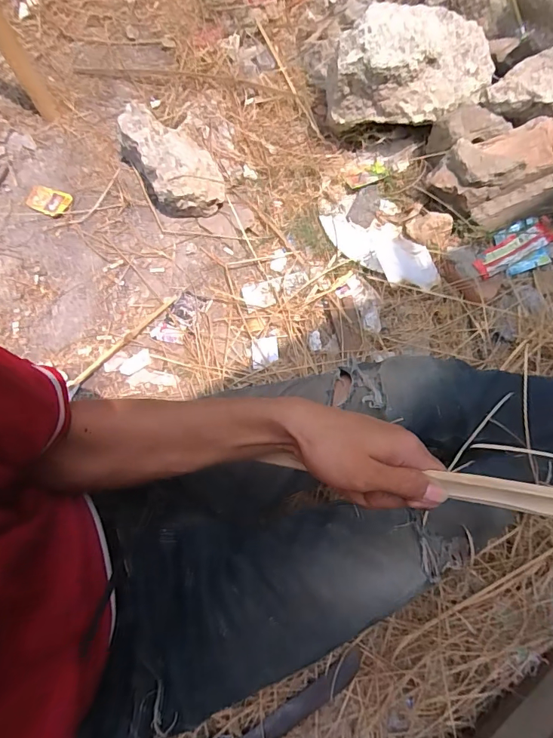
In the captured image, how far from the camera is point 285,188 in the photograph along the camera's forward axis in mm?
1042

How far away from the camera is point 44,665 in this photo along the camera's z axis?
0.932 feet

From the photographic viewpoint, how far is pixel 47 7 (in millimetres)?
1142

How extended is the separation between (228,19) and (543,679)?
1.589 meters

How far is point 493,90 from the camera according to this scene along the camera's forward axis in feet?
3.121

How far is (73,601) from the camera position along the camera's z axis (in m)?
0.351

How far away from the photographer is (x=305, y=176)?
103.4cm

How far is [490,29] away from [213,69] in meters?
0.700

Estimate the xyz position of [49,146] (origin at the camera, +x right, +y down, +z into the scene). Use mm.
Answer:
(-565, -554, 1071)

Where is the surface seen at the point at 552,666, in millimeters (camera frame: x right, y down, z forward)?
(423, 456, 653)

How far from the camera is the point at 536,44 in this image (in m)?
0.957

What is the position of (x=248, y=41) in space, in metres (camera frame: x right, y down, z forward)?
(-0.074, -0.867, 1.142)

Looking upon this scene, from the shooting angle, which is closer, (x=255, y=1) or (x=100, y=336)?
(x=100, y=336)

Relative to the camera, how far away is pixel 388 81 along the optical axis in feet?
2.936

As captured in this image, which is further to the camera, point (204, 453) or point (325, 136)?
point (325, 136)

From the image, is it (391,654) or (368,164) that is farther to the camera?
(368,164)

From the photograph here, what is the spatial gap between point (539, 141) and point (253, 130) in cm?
65.0

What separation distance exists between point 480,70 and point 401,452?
1038 mm

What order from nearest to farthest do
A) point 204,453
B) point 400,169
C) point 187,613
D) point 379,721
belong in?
point 204,453
point 187,613
point 379,721
point 400,169

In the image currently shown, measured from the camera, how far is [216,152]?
105.3cm

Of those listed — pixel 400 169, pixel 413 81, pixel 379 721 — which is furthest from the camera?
pixel 400 169

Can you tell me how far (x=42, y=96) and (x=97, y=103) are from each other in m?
0.125

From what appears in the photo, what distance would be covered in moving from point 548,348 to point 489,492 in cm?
64.7
